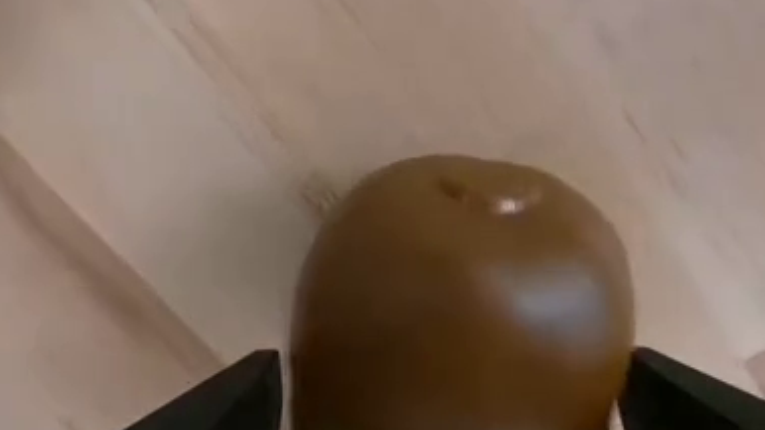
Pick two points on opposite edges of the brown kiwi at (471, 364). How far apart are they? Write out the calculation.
True span ~ 5.0 cm
Endpoints: (290, 342), (623, 383)
Apparent span = sqrt((623 - 290)**2 + (383 - 342)**2) = 336 px
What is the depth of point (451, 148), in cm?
11.0
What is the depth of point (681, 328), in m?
0.123
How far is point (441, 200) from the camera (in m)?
0.096
